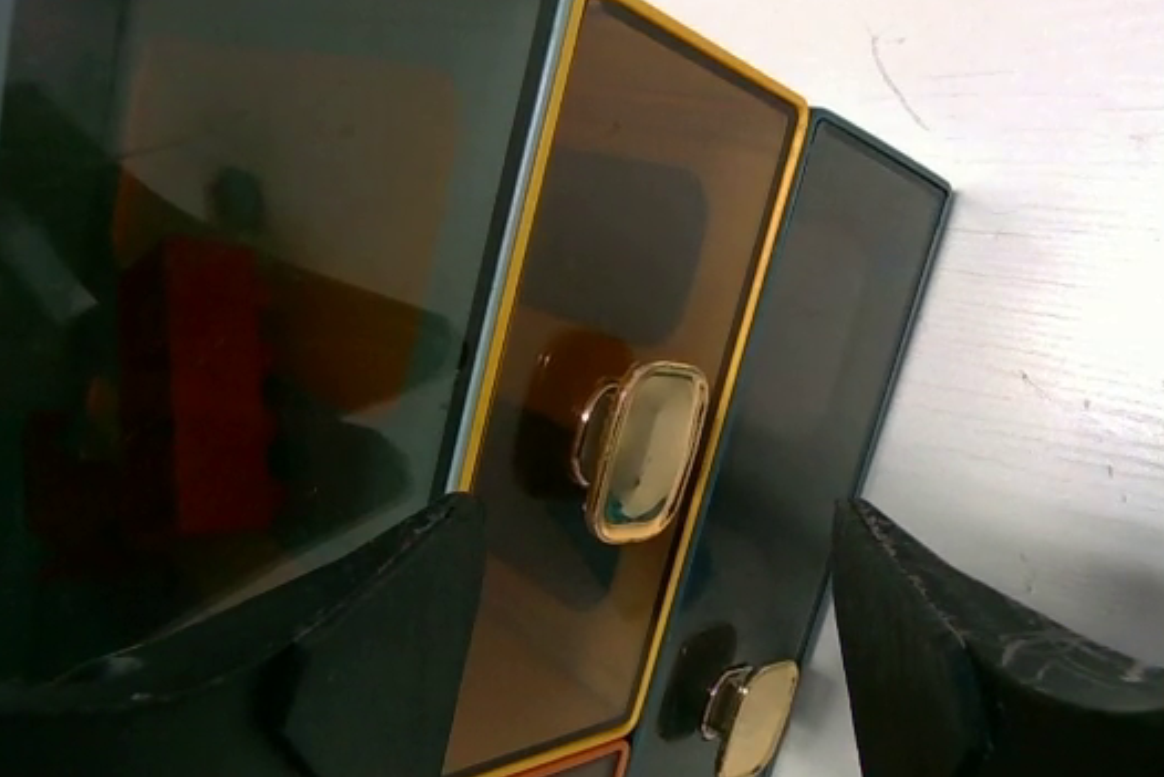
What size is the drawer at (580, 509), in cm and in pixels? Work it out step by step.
True size ≈ 16.2 cm
Edges: (518, 770), (695, 36)
Size in the image = sqrt((695 - 518)^2 + (770 - 36)^2) = 755 px
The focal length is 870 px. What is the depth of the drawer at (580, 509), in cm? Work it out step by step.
Depth = focal length * true size / size in the image = 870 * 16.2 / 755 = 18.7 cm
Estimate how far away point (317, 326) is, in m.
0.131
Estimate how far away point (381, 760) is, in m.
0.102
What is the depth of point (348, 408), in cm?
13.9
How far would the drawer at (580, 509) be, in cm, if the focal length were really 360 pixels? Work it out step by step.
Depth = focal length * true size / size in the image = 360 * 16.2 / 755 = 7.7 cm
